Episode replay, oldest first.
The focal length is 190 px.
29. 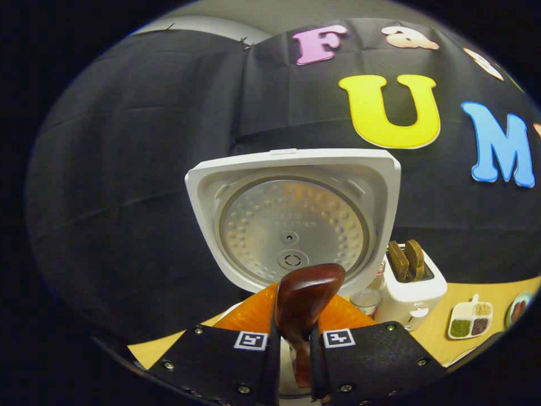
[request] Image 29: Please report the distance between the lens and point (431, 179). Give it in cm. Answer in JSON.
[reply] {"answer_cm": 36.9}
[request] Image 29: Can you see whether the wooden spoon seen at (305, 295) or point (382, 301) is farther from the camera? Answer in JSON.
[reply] {"answer": "point (382, 301)"}
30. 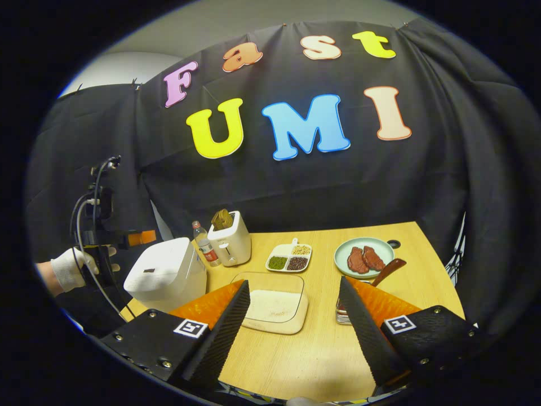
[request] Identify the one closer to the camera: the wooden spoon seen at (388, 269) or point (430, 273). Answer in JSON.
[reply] {"answer": "wooden spoon seen at (388, 269)"}
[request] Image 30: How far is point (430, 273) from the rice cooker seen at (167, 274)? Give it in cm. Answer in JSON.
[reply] {"answer_cm": 76.5}
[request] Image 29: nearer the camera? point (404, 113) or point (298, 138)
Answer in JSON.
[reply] {"answer": "point (404, 113)"}
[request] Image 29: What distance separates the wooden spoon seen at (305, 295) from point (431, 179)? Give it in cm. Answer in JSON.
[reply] {"answer_cm": 55.5}
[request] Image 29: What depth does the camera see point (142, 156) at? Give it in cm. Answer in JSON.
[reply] {"answer_cm": 67.1}
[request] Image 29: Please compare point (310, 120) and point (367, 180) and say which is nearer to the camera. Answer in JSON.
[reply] {"answer": "point (367, 180)"}
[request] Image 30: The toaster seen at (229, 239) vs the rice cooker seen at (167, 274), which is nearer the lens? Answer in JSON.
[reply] {"answer": "rice cooker"}
